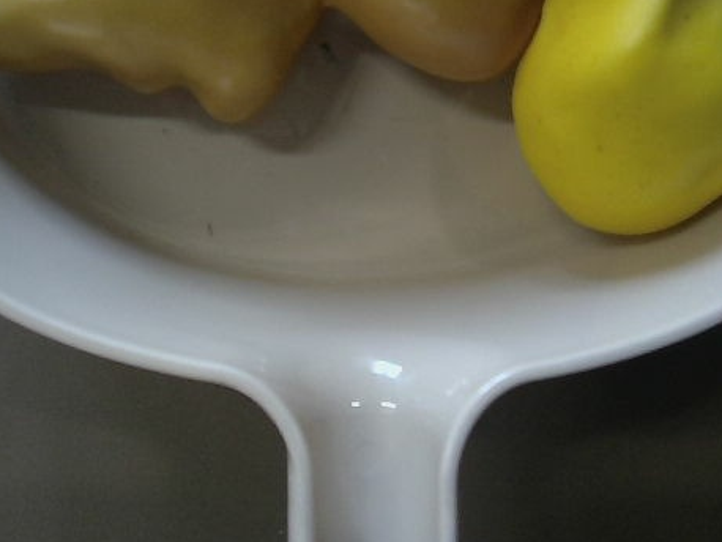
Prompt: Say the depth of the spot at pixel (573, 348). In inches, please.
Response: about 5.8 inches

Prompt: Estimate how far from the lens the spot at pixel (464, 109) is. In inches, please.
Response: about 7.3 inches

Prompt: How far into the scene is the spot at pixel (196, 249), counting from the camera in inches?
Response: about 6.9 inches

Prompt: In terms of depth, which comes first from the camera: the spot at pixel (711, 221) or the spot at pixel (629, 446)?
Response: the spot at pixel (711, 221)

Prompt: Depth to the spot at pixel (224, 325), please. In inches, please.
Response: about 6.1 inches

Prompt: How far away does the spot at pixel (506, 470) sit from the point where this was shot in inches?
Response: about 7.8 inches

